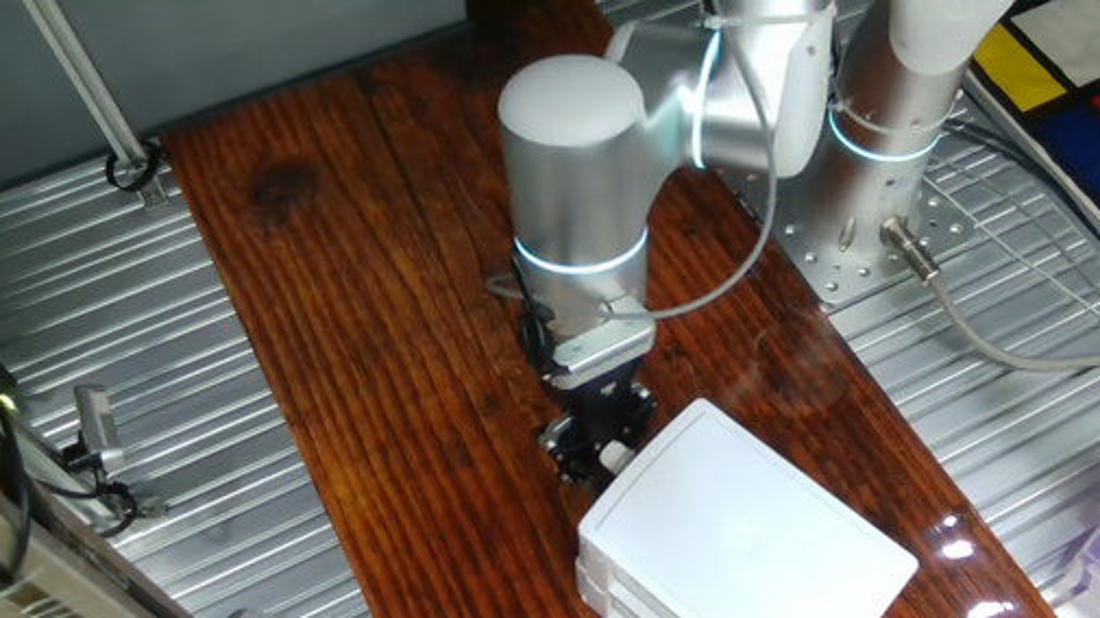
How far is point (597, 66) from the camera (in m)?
0.618
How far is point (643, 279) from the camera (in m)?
0.773
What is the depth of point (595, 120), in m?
0.634
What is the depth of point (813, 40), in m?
0.700
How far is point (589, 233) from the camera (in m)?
0.699
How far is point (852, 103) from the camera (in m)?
1.043
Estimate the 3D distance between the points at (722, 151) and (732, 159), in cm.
1.2
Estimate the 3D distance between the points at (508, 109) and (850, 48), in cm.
51.2
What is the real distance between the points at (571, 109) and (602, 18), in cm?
7.3
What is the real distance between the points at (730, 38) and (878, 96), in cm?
35.5
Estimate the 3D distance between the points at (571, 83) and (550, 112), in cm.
2.4
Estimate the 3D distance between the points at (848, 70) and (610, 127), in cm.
48.2
